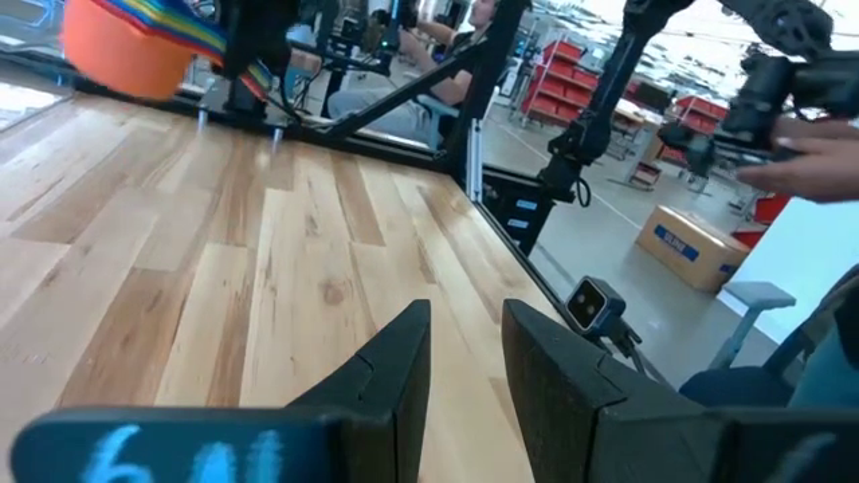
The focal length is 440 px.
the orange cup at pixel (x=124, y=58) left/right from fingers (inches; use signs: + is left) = 9
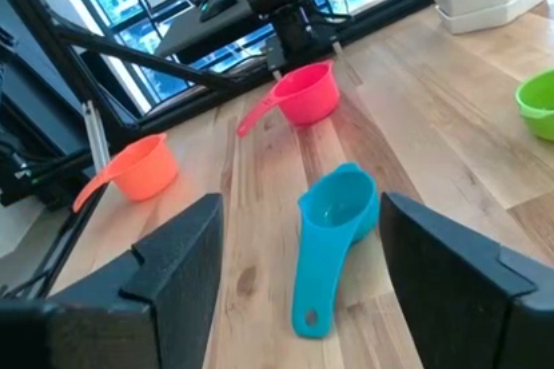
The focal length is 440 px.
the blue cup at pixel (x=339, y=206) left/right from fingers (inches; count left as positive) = -2
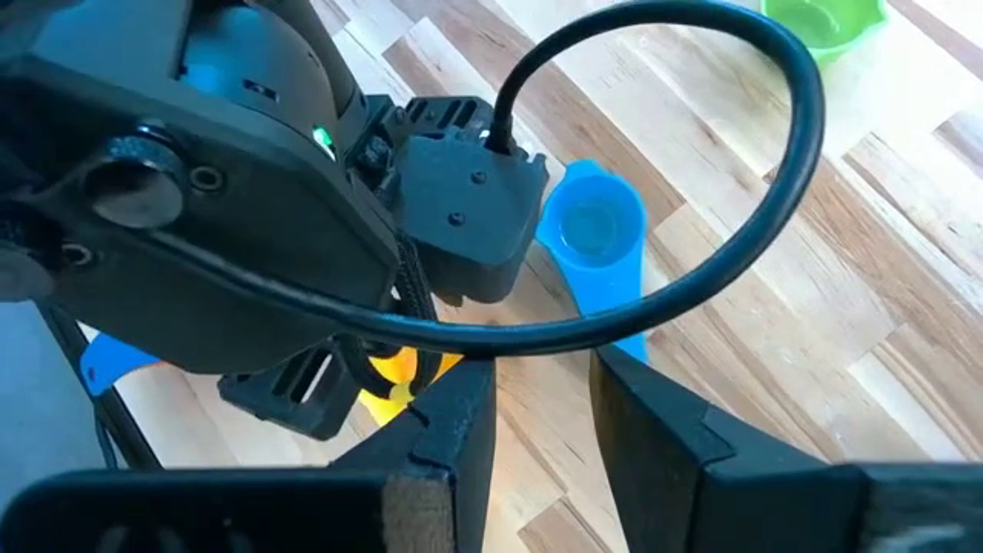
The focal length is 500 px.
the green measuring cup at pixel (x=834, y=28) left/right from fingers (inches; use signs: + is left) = -8
